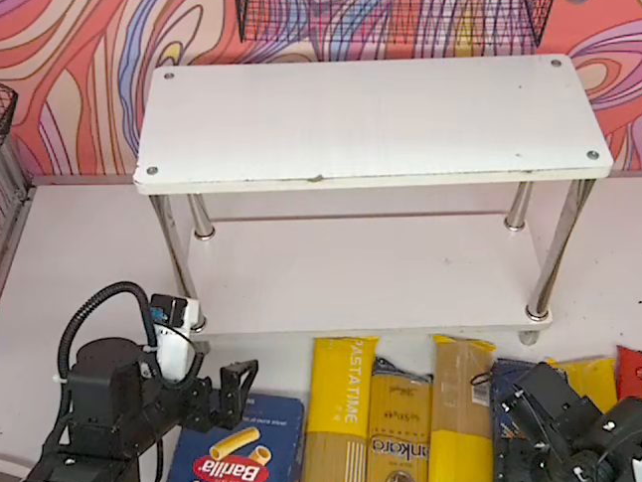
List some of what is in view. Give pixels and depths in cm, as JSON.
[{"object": "yellow Pastatime spaghetti bag", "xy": [335, 462], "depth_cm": 89.2}]
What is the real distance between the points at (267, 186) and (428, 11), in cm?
45.9
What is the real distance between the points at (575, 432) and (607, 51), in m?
0.67
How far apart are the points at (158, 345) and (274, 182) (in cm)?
20.4
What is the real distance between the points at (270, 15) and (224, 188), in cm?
41.6
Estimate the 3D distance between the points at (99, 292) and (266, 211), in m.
0.58
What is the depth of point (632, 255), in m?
1.14
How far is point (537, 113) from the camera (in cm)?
82.6
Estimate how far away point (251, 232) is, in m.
1.09
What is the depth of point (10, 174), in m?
1.22
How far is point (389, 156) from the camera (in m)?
0.77
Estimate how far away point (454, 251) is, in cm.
107.4
